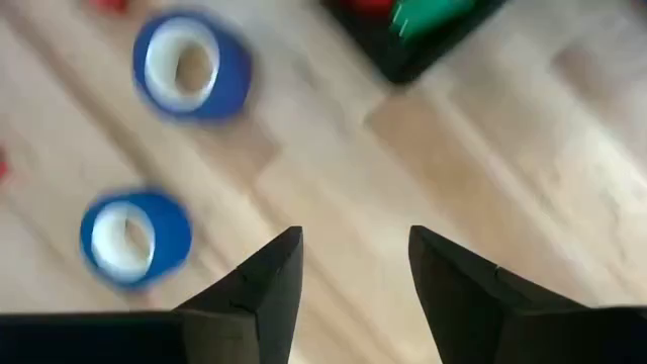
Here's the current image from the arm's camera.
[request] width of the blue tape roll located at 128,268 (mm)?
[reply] 66
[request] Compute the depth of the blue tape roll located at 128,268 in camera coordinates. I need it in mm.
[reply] 205
